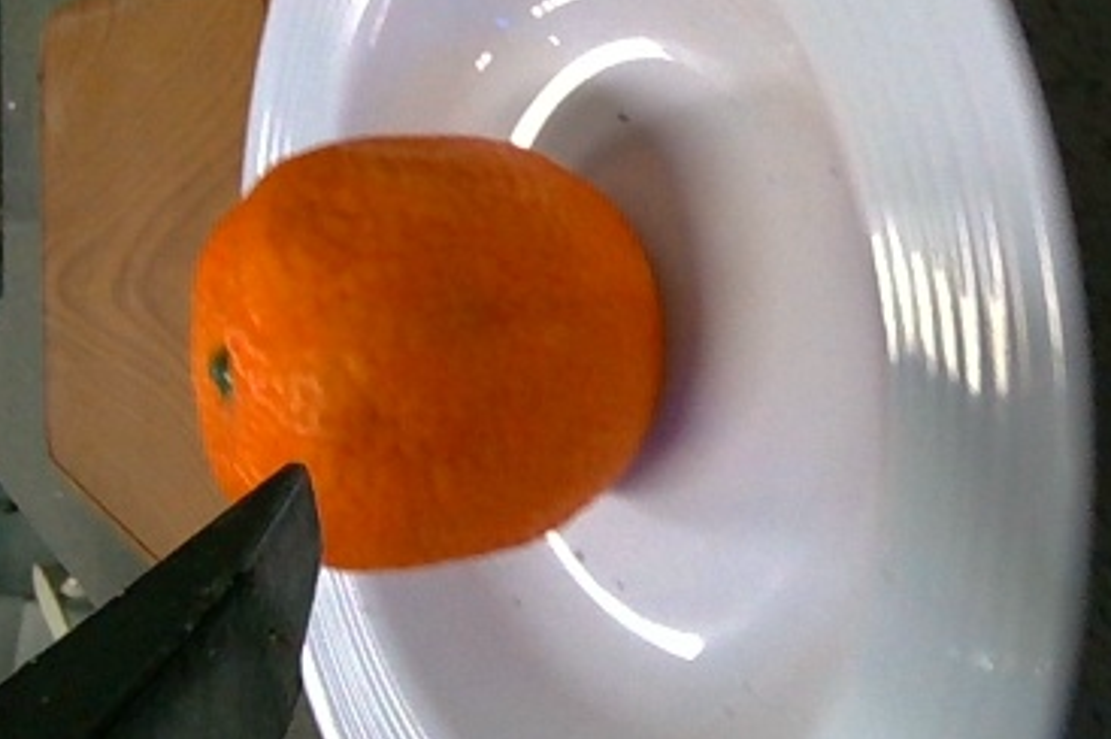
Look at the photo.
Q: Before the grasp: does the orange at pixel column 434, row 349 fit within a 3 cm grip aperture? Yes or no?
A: no
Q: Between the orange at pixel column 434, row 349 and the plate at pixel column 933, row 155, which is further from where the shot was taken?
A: the orange
